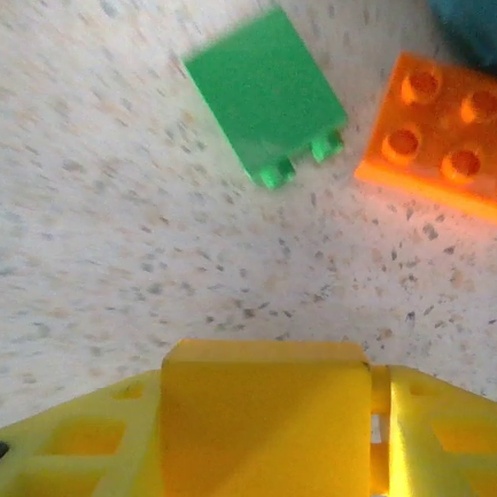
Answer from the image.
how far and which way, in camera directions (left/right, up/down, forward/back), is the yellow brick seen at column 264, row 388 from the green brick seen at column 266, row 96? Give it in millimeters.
0 left; 64 down; 42 back
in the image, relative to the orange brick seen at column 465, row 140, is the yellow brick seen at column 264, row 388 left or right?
left
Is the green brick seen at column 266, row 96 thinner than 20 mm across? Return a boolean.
false
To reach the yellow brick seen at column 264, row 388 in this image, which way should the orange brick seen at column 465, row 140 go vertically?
down
